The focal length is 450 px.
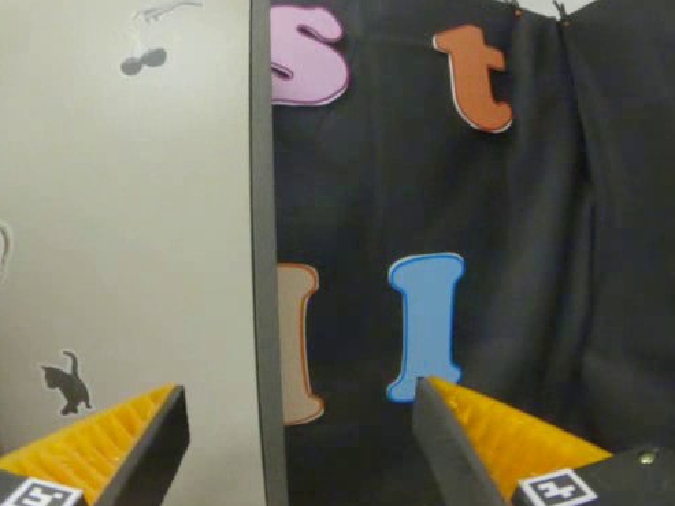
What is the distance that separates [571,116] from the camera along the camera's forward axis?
2.750ft

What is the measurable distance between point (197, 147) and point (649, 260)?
861mm

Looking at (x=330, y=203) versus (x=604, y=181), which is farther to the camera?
(x=604, y=181)

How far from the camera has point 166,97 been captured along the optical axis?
28.1 centimetres

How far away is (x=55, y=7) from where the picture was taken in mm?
255

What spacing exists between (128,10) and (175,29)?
4.9cm

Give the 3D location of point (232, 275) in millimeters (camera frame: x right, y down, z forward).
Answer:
(-71, 18, 291)

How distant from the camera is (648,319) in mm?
724

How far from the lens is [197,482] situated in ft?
0.917

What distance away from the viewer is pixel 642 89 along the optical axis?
2.320ft

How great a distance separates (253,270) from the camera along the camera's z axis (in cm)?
29.7

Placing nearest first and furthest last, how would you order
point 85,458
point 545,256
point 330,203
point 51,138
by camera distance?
point 85,458 < point 51,138 < point 330,203 < point 545,256

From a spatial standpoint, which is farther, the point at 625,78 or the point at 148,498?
the point at 625,78

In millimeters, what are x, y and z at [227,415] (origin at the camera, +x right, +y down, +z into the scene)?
(-75, 133, 288)

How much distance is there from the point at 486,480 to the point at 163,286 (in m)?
0.247

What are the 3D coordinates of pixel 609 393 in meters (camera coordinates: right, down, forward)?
(0.590, 0.358, 0.778)

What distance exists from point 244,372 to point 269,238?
0.108m

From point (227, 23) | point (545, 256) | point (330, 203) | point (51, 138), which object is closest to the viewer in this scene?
point (51, 138)

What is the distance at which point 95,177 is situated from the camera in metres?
0.266

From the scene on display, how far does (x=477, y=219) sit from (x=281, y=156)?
378mm

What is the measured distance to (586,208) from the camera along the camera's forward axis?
838 mm

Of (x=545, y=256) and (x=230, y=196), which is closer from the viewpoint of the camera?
(x=230, y=196)

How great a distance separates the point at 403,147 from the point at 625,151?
0.503 metres
